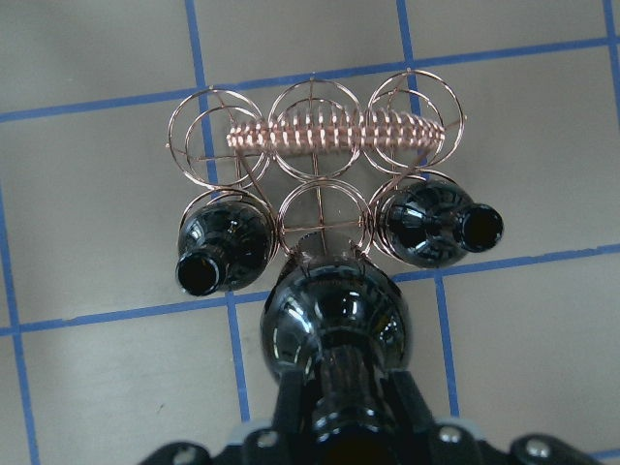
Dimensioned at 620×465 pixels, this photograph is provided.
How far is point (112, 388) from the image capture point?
0.508 meters

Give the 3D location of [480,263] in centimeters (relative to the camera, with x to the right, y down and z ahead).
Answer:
(19.2, 3.6, 51.4)

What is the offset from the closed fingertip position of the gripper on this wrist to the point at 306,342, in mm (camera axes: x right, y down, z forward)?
(-14, -12, 27)

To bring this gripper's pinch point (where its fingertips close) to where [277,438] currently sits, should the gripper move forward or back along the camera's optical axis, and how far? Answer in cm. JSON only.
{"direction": "back", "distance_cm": 5.1}

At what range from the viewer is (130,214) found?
0.505 m

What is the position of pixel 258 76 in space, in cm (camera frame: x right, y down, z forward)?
(-6.0, -17.6, 50.6)

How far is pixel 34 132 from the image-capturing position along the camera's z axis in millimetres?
502

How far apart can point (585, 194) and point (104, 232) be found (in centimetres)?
54.7

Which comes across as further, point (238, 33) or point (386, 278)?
point (238, 33)

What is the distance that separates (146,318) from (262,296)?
0.432 feet

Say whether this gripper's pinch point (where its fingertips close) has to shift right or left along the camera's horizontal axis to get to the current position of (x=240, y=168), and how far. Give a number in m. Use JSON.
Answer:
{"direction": "left", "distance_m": 0.092}

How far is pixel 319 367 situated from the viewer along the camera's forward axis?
0.158 metres

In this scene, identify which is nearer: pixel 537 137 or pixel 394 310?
pixel 394 310

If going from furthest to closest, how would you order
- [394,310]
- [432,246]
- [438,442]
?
[432,246] > [394,310] > [438,442]

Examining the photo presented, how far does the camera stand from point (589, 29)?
1.678 ft

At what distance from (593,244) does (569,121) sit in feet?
0.471

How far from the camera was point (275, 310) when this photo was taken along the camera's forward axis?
0.210 metres

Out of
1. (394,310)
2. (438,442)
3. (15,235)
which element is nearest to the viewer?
(438,442)

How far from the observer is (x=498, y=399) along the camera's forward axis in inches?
20.30

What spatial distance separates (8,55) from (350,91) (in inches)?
15.18

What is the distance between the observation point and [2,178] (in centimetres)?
50.2

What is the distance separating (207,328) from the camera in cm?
50.9

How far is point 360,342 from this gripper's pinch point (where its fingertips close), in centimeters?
2.1

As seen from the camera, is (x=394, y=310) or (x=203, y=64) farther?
(x=203, y=64)

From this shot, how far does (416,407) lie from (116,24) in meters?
0.533

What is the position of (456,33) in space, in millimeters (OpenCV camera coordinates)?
(164, -225, 509)

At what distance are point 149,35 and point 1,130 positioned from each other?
197mm
